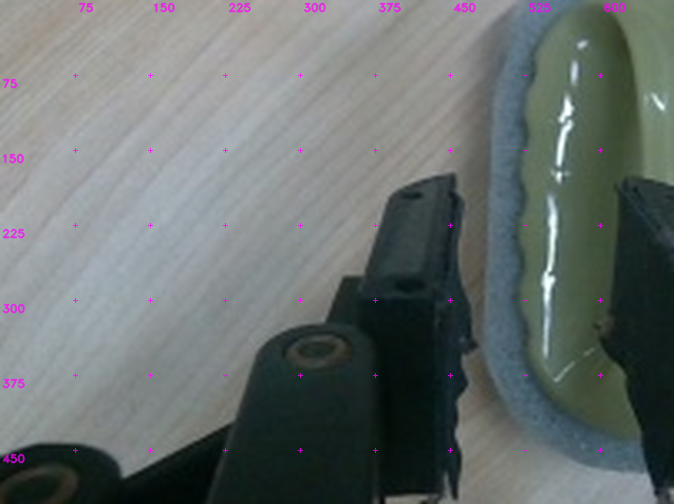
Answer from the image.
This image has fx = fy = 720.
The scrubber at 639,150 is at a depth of 14.6 centimeters.
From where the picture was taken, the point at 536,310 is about 17.3 centimeters away.
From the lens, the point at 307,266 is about 21.0 centimeters away.
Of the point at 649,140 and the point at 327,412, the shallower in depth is the point at 327,412.
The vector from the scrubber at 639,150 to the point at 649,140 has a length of 0.4 centimeters.
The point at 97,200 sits 22.3 centimeters from the camera.
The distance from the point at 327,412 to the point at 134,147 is 17.3 centimeters.
